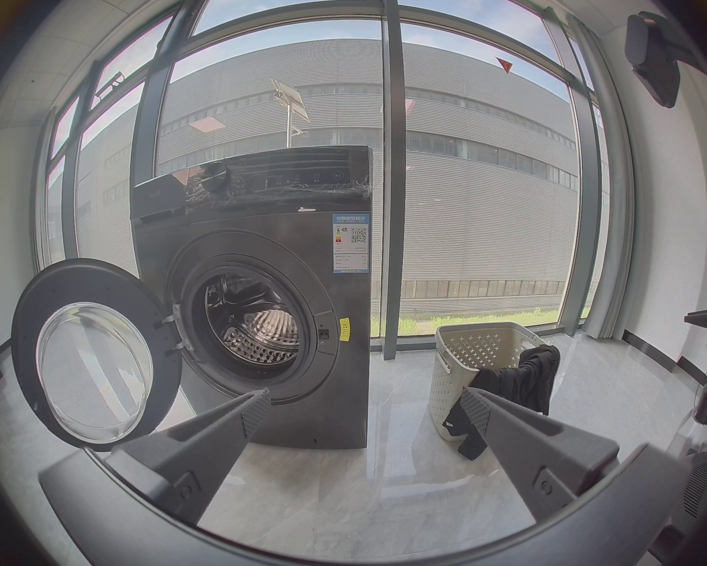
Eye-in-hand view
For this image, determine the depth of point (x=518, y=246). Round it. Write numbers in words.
Forty inches.
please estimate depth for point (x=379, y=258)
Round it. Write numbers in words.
Forty inches.
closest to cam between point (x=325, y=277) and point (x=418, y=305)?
Point (x=325, y=277).
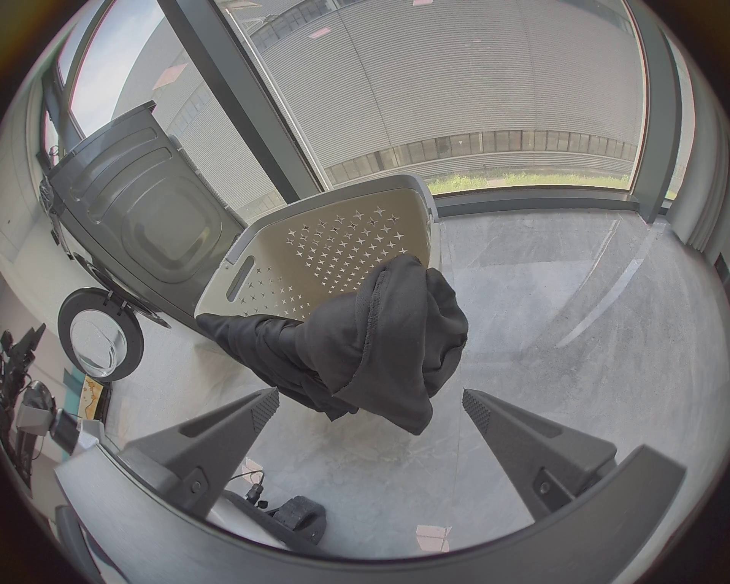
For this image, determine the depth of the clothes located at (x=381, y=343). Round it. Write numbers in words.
Five inches.
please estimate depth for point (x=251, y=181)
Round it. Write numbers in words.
Twenty-nine inches.
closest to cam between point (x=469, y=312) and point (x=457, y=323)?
Point (x=457, y=323).
